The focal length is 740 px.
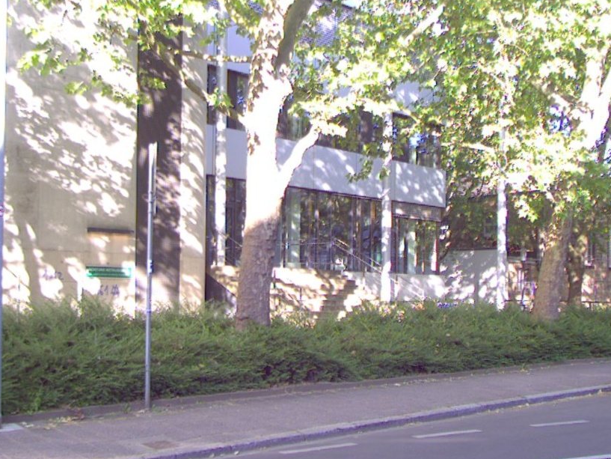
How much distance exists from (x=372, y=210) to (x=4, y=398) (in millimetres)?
30245

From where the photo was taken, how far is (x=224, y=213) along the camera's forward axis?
21514 millimetres

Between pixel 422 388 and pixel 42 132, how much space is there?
10.4 metres

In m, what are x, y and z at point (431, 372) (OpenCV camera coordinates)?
(2.23, 2.45, 13.21)

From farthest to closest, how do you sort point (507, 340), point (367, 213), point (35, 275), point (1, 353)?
point (367, 213) > point (35, 275) > point (507, 340) > point (1, 353)

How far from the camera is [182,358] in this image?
10.0 metres

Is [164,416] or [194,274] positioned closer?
[164,416]

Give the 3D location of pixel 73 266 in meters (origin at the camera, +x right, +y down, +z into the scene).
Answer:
(-5.47, 0.84, 17.12)

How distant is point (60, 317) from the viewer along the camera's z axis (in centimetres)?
1000

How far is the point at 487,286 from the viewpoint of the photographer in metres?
44.0

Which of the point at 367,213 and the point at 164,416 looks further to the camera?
the point at 367,213

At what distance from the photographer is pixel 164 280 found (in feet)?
61.9

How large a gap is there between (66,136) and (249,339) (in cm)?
870

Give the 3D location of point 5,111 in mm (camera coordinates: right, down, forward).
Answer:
(-3233, -1219, 7910)

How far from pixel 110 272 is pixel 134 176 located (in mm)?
2393

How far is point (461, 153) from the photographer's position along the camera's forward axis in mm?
41706

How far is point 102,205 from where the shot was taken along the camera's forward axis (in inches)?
698

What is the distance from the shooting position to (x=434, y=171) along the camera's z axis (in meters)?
35.0

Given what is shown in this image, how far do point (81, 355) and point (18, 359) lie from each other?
762mm

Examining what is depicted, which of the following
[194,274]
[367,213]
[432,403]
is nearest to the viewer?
[432,403]

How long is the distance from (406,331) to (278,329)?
3.82 meters

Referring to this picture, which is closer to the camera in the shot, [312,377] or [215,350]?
[215,350]

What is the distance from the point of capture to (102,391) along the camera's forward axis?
8.79 metres
